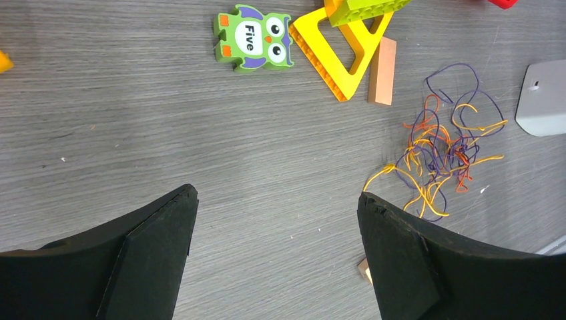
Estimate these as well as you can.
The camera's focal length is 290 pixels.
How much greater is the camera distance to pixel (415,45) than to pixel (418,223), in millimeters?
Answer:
The gap is 269 mm.
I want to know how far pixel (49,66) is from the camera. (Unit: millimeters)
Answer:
Close to 205 mm.
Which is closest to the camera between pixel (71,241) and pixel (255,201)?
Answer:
Pixel (71,241) sits closer.
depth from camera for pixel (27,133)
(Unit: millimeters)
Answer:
Roughly 202 mm.
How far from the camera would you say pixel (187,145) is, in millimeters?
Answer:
250 mm or so.
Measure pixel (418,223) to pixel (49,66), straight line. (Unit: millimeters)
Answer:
About 256 mm apart.
